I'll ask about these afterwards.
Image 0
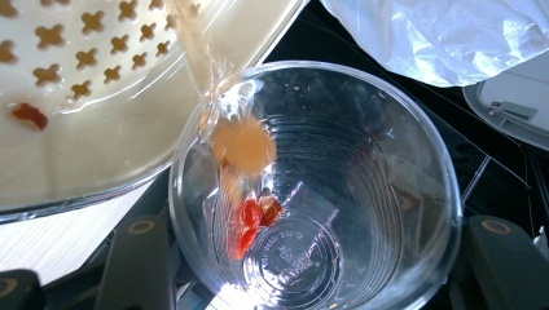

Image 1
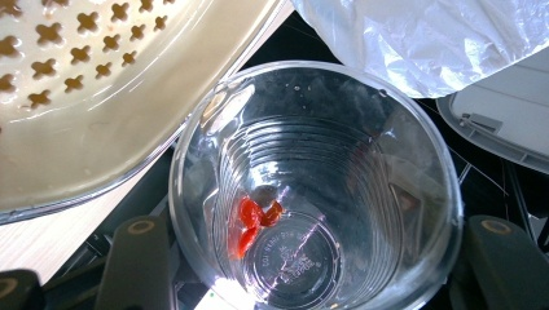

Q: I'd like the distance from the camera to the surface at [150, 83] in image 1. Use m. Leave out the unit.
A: 0.116
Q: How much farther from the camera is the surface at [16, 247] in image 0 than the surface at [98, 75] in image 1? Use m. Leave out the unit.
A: 0.182
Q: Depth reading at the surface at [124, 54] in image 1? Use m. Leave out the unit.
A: 0.104
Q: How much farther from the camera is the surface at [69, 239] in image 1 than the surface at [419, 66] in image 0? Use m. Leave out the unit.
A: 0.188
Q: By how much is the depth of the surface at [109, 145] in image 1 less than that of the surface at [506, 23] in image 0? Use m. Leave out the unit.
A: 0.050
